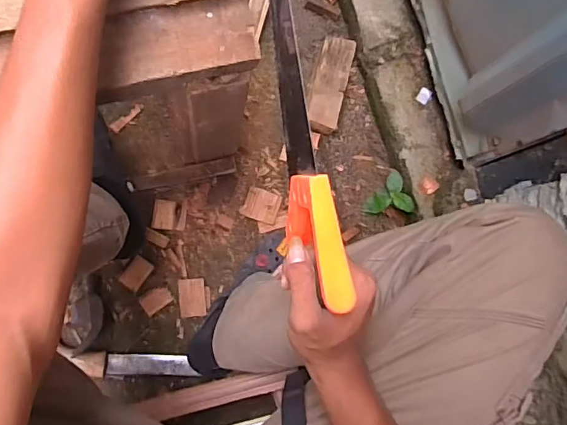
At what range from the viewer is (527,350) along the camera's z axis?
0.45m

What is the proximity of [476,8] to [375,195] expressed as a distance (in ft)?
1.04

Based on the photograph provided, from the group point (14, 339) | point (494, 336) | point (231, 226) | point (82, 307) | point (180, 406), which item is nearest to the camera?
point (14, 339)

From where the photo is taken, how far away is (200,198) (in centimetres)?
81.1

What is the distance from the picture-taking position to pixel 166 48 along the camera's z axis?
39.3 cm

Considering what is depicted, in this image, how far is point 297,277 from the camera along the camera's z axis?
37.0 centimetres

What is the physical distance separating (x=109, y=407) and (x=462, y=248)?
357 mm

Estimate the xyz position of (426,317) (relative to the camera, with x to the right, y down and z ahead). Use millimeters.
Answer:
(132, 98, 466)

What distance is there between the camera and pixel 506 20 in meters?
0.63

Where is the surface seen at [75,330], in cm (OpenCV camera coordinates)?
(-33.3, 18.8, 75.3)

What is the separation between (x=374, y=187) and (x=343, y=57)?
22.9 cm

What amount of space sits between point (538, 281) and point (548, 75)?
264 mm

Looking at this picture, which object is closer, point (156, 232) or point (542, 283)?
point (542, 283)

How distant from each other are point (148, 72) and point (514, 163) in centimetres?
51.6

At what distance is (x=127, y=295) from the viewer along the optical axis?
0.78 metres

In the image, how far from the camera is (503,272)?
0.45 meters

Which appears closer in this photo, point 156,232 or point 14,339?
point 14,339

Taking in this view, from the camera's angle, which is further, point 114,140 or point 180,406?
point 114,140

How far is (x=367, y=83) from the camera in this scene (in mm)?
860

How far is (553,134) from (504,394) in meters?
0.32

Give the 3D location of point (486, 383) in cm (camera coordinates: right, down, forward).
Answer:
(17.6, 15.0, 44.1)

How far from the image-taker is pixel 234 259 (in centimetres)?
80.9

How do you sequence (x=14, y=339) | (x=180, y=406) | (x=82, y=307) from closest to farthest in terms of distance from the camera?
1. (x=14, y=339)
2. (x=180, y=406)
3. (x=82, y=307)
